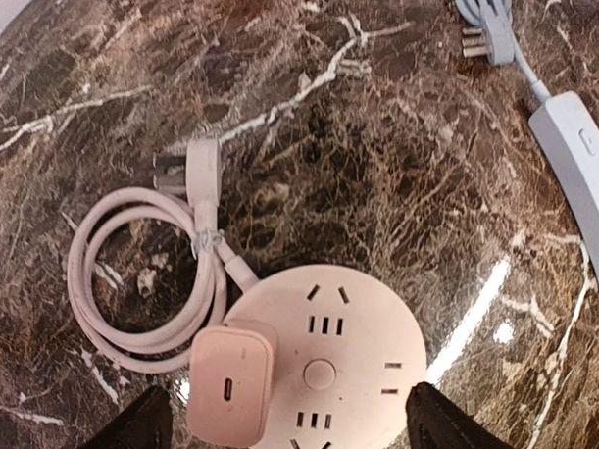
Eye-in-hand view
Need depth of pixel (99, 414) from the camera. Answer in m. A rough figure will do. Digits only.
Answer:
0.16
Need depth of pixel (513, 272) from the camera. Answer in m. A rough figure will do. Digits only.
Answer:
0.18
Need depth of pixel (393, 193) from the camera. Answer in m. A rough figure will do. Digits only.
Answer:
0.19
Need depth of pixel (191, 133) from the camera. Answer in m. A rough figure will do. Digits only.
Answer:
0.20
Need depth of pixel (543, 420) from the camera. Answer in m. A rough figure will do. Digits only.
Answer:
0.15
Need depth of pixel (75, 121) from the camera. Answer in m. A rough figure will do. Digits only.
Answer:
0.20
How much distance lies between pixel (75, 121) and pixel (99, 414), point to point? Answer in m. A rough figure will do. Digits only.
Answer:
0.20
